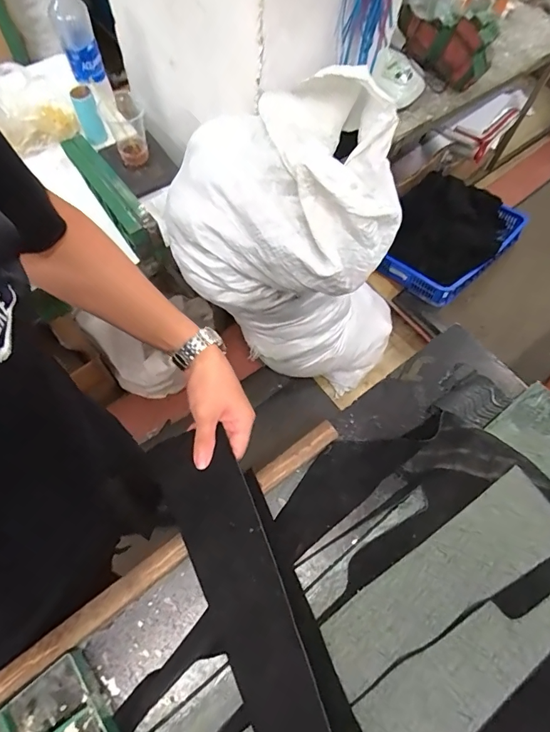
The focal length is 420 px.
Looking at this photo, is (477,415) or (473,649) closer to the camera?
(473,649)

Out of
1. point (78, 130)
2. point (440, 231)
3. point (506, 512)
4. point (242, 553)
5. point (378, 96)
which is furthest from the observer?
point (440, 231)

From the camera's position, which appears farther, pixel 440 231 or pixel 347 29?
pixel 440 231

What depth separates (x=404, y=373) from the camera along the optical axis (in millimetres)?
636

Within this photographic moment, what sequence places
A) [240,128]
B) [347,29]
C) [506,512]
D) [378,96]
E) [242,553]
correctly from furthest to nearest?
[347,29]
[240,128]
[378,96]
[506,512]
[242,553]

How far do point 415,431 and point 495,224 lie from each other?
61.83 inches

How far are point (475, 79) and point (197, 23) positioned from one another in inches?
38.23

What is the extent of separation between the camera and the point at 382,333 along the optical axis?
161.1cm

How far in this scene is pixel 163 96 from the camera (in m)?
1.242

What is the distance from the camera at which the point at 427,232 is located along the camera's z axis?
1855mm

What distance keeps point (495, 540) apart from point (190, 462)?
379mm

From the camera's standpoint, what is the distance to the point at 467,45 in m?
1.276

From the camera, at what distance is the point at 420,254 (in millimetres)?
1918

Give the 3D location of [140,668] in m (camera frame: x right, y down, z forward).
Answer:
(-0.147, 0.331, 0.463)

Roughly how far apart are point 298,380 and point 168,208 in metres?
0.836

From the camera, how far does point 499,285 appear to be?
2011 mm

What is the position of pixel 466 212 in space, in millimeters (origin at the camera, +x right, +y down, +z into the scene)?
(804, -646, 1781)

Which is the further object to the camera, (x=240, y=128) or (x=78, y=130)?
(x=78, y=130)

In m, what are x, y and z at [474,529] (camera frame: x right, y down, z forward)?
(0.244, 0.200, 0.518)

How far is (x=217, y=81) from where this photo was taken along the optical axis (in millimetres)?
1029

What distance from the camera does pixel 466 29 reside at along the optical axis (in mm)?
1258

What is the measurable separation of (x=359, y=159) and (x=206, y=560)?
0.700 metres

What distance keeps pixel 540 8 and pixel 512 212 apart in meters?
0.670
